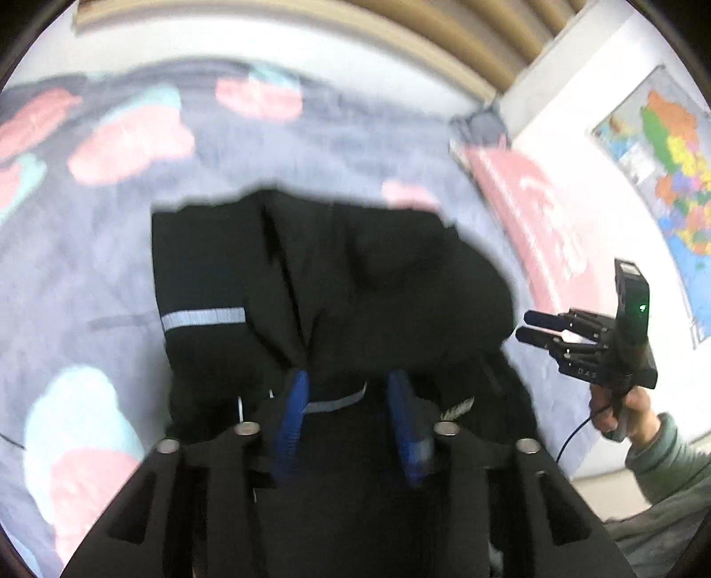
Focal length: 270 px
[request] Is a pink pillow in the frame? Return JSON.
[reply] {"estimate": true}
[request] Less than 60 inches between the lens and point x=412, y=146? Return JSON.
[reply] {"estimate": true}
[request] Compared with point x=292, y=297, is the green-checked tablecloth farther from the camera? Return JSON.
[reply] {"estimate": null}
[request] Please report the distance between the lens and point x=144, y=326. (Unit: inches) Return JSON.
[reply] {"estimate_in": 7.9}
